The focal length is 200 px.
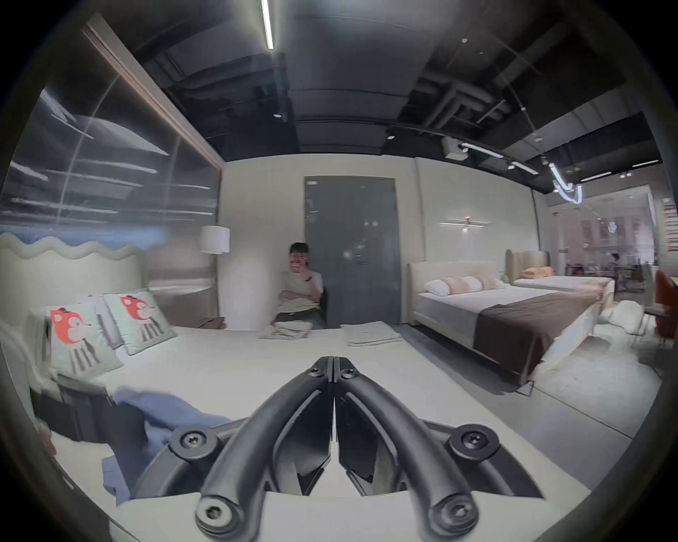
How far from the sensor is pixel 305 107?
5.956 feet

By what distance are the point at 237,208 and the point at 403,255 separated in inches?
104.81

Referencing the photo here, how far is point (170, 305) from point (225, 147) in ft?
9.127

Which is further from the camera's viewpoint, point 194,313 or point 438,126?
point 438,126

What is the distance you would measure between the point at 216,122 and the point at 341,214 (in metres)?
3.040

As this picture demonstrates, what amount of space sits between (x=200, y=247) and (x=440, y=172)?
388.0 centimetres

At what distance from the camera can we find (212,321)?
1.710m

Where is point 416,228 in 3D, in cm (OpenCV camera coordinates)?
(122.9, -69.6, 300.5)

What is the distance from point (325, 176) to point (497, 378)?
3271mm

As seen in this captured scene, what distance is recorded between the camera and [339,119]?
6.758 ft

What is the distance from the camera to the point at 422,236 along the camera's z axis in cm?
301.5

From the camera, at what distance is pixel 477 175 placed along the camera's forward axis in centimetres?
309.2

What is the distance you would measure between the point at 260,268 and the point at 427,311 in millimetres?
2392

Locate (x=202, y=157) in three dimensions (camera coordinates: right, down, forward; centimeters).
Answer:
(-191.3, -160.7, 208.5)

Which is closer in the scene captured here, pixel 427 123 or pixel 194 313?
pixel 194 313

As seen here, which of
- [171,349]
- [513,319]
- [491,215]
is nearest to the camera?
[171,349]

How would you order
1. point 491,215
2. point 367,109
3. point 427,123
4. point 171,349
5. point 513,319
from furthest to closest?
point 491,215
point 427,123
point 367,109
point 513,319
point 171,349

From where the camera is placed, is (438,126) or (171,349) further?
(438,126)

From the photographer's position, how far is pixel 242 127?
2.719 meters

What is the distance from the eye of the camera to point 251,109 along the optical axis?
98.44 inches

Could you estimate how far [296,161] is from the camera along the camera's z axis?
110.92 inches

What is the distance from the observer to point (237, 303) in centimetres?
273.9

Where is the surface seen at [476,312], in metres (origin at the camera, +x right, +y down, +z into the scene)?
(1.213, 0.357, 1.489)
